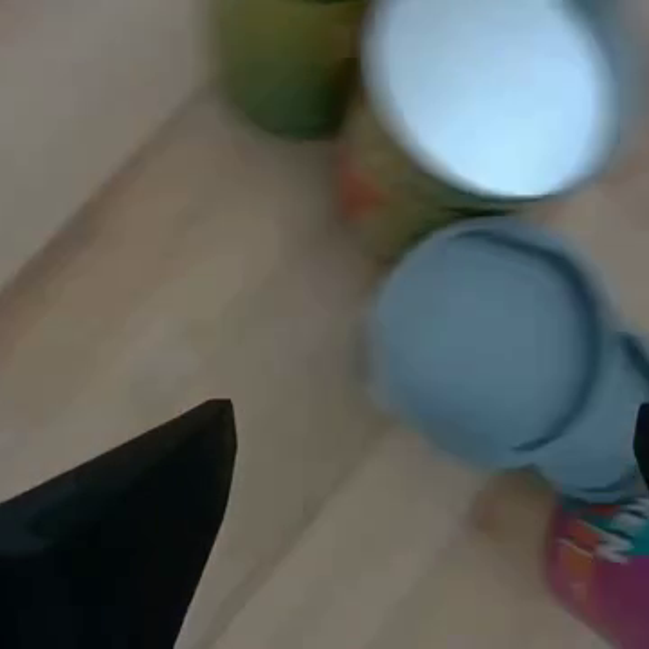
Is the gripper aligned with the low blue-grey tin located at (498,352) to within 1cm? (Y/N)
N
What is the camera-frame offset (left/right, up/down, forward/back) of the low blue-grey tin located at (498,352) relative to the shiny lid located at (489,91)? Report lengths in centimetres.
right by 0.5cm; down by 6.7cm; forward by 1.6cm
